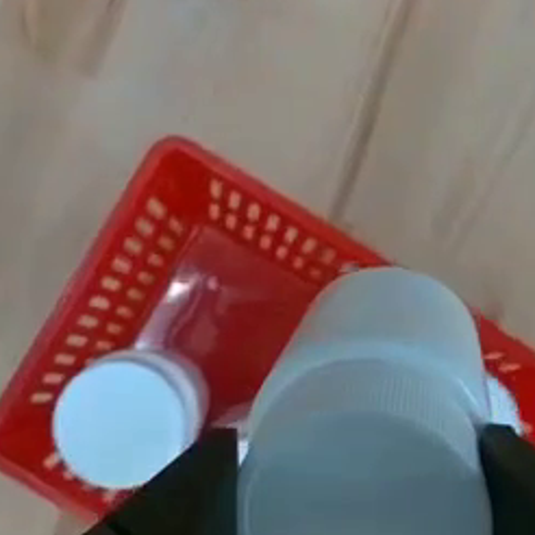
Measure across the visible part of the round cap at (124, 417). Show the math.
Physical size ≈ 3.6 cm
Edge pixels: (72, 470), (166, 376)
Size in pixels = √((166 − 72)² + (470 − 376)²) = 133 px
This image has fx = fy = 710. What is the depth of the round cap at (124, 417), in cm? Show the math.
Distance = focal length × physical size / size in pixels = 710 × 3.6 / 133 = 19.2 cm
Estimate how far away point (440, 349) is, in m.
0.11
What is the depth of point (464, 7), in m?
0.27
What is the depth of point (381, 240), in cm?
26.7
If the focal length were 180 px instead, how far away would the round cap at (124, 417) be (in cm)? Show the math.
Distance = focal length × physical size / size in pixels = 180 × 3.6 / 133 = 4.9 cm
